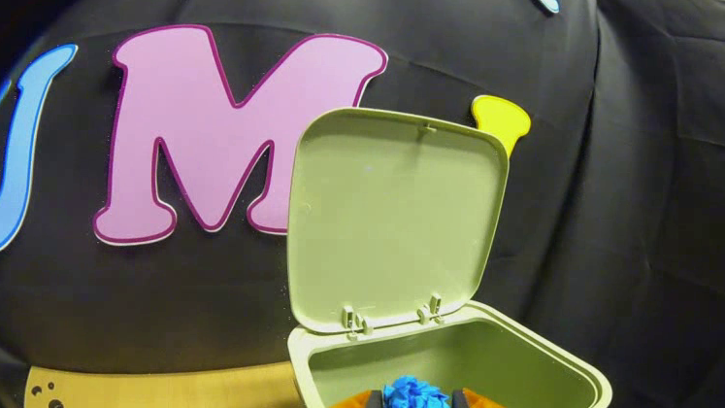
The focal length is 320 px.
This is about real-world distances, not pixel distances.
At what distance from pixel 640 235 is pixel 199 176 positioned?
0.831m

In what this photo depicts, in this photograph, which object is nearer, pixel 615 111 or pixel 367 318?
pixel 367 318

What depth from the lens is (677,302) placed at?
0.372 metres

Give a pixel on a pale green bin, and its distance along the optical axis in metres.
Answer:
(579, 383), 0.158 metres

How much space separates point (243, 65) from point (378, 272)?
0.325 m

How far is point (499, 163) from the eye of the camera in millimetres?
248

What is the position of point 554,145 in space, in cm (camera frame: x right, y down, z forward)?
(40.9, -16.5, 58.0)

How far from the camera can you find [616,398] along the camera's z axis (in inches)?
16.46

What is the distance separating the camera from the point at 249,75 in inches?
13.50

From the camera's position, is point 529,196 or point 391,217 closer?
point 391,217

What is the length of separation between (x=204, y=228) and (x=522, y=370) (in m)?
0.403

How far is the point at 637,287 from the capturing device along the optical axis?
470 mm

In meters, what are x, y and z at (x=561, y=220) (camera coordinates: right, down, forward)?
(0.493, 0.029, 0.661)

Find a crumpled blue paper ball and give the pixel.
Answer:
(414,407)

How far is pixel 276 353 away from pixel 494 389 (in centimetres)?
39.1

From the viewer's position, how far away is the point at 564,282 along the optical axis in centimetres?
63.4

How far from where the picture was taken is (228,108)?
13.51 inches

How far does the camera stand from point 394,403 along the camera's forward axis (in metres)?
0.110

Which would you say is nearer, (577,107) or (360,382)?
(360,382)
